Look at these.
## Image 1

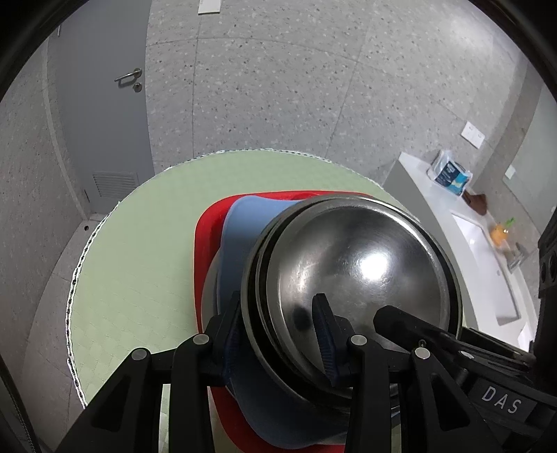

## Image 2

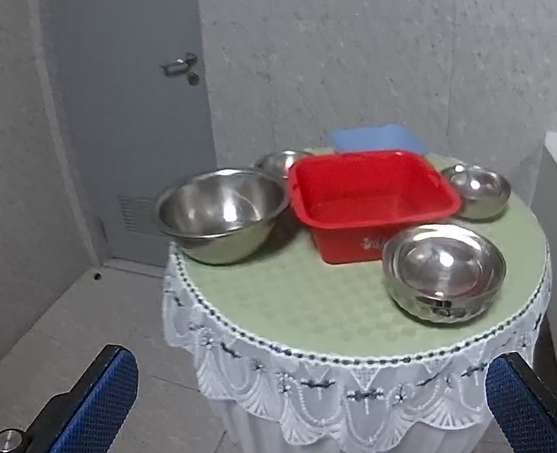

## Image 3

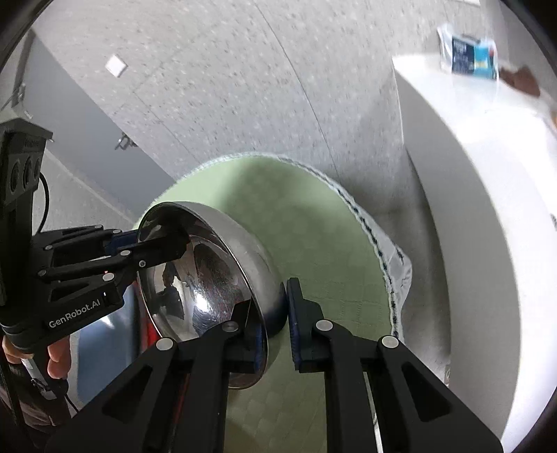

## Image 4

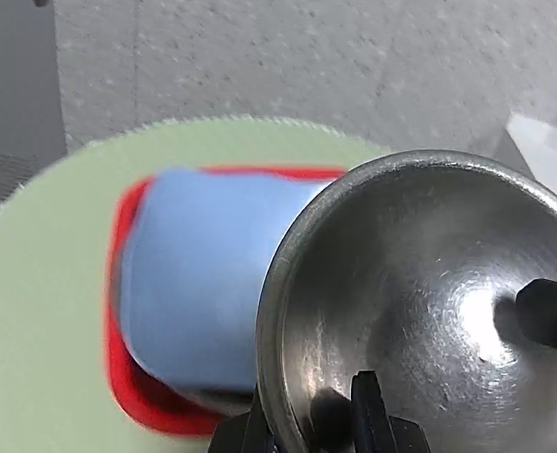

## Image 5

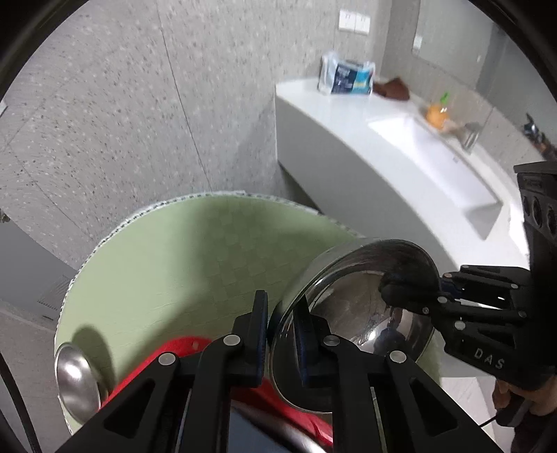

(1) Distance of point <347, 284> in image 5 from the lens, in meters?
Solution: 0.144
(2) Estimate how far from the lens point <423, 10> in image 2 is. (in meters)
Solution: 1.000
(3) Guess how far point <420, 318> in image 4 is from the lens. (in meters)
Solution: 0.154
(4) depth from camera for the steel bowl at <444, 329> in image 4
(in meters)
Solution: 0.153
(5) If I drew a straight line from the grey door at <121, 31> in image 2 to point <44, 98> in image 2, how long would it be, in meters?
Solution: 0.584
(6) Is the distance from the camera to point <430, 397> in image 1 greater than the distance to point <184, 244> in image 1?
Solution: No.
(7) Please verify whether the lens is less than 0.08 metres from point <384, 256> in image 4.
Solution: No.
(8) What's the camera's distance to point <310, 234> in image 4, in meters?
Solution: 0.132
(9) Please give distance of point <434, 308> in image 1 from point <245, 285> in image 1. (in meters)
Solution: 0.147
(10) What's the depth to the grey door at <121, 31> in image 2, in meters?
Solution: 1.353
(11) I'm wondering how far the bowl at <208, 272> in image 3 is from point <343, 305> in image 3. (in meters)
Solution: 0.109
